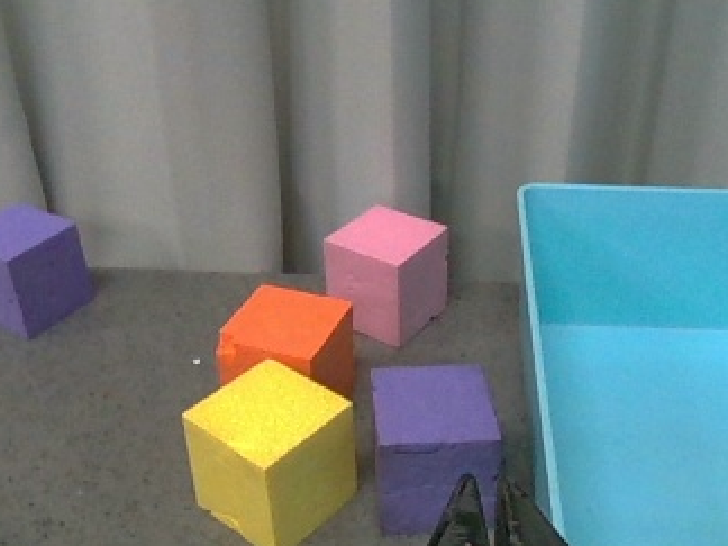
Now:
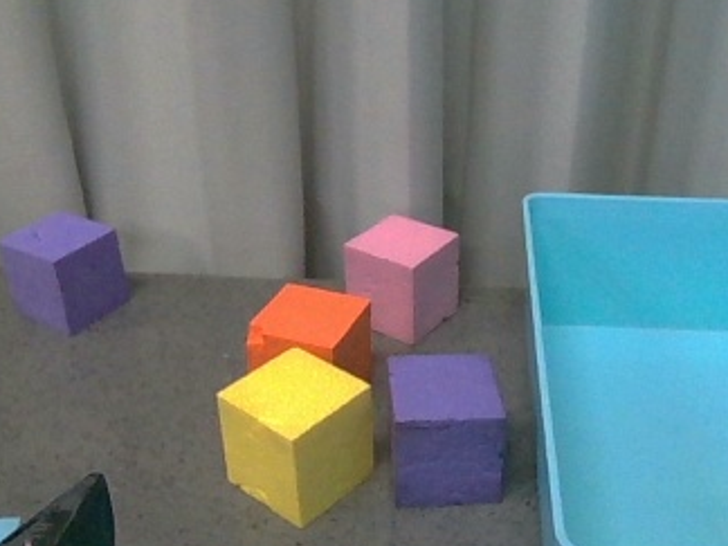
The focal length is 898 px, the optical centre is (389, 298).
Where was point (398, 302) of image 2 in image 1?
[383, 301]
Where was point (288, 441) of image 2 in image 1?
[260, 469]
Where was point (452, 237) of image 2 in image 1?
[441, 230]
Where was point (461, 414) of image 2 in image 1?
[452, 435]
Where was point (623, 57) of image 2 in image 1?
[624, 34]
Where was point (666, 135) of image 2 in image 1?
[669, 119]
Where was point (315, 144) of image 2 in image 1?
[292, 130]
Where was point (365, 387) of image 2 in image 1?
[345, 405]
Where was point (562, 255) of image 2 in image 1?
[559, 249]
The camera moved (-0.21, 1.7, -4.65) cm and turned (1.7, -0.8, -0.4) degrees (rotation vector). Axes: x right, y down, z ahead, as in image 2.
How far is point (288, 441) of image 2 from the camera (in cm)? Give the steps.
In image 1: (260, 469)
Lens distortion: small
With the camera's turn undone = (260, 469) rotated by (-1.7, 0.8, 0.4) degrees = (271, 496)
Disparity in y = 496 - 441 = 55 px
Pixels from centre = 496 - 298 = 198 px
Depth = (focal length * move down - pixels from centre * move ahead) / disparity = (898 * 1.7 - 198 * (-4.65)) / 55 = (1526.6 - (-920.7)) / 55 = 2447.3 / 55 = 44.5 cm
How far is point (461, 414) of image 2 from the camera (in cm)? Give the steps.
In image 1: (452, 435)
Lens distortion: small
With the camera's turn undone = (452, 435) rotated by (-1.7, 0.8, 0.4) degrees = (464, 463)
Disparity in y = 463 - 414 = 49 px
Pixels from centre = 463 - 298 = 165 px
Depth = (focal length * move down - pixels from centre * move ahead) / disparity = (898 * 1.7 - 165 * (-4.65)) / 49 = (1526.6 - (-767.25)) / 49 = 2293.85 / 49 = 46.8 cm
